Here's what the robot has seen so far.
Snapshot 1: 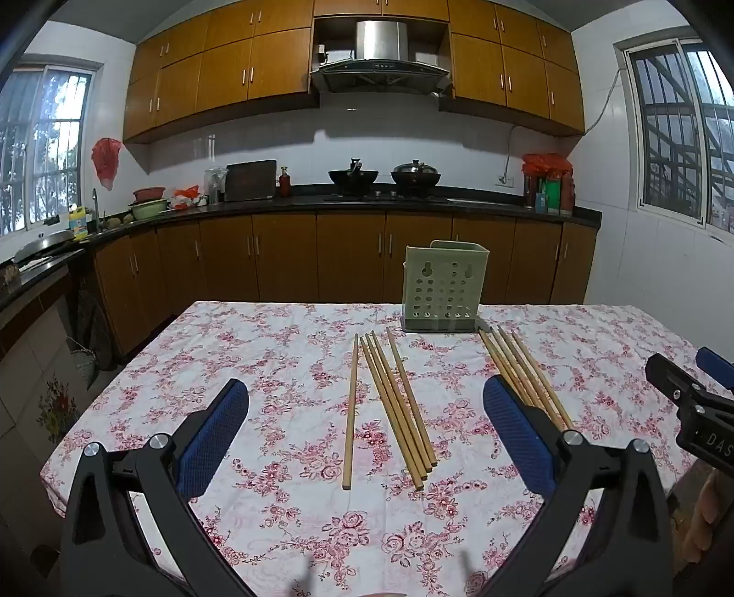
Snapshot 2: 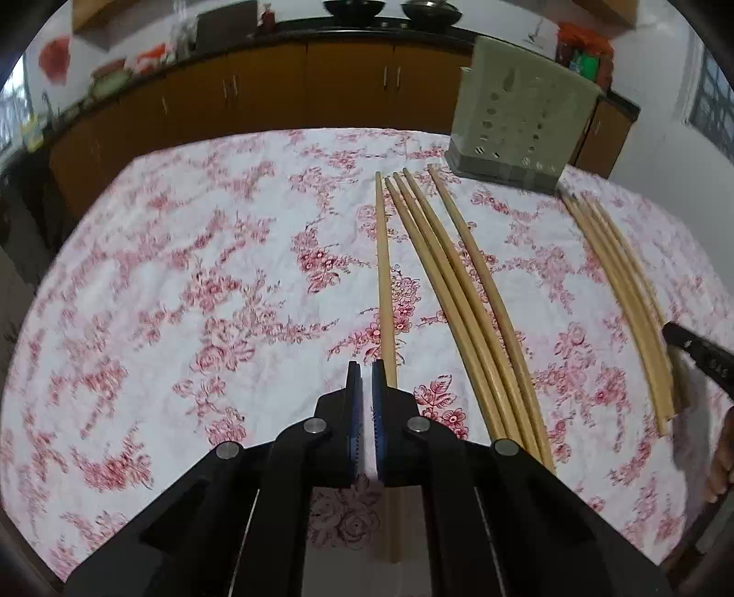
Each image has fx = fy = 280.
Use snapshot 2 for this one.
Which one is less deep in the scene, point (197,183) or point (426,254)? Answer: Point (426,254).
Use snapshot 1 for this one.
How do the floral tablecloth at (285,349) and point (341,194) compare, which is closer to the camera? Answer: The floral tablecloth at (285,349).
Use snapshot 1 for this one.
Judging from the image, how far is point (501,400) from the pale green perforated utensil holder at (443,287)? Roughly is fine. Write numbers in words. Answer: Thirty-six centimetres.
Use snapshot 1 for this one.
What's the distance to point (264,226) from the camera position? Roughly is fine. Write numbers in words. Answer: One hundred fifty-two centimetres.
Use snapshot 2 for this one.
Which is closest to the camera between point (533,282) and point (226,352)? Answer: Point (226,352).
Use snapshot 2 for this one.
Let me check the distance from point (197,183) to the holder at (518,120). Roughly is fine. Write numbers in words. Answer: Thirty-two centimetres.
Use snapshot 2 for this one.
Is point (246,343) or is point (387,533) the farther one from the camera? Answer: Point (246,343).
